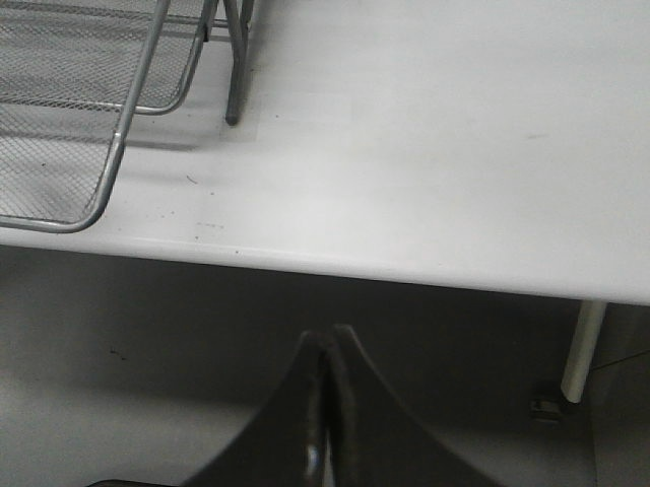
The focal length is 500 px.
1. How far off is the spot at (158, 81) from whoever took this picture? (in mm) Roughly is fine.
I'd say 405 mm.
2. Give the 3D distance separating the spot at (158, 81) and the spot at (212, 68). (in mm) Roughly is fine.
Around 49 mm, point to point.
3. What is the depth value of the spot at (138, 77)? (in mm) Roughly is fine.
Its depth is about 281 mm.
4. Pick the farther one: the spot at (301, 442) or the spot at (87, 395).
The spot at (87, 395), I'd say.
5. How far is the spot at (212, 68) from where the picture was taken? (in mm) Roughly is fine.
Close to 429 mm.
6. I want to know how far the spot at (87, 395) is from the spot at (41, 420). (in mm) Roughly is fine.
Roughly 101 mm in a straight line.
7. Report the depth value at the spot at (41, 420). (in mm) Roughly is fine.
Roughly 1031 mm from the viewpoint.
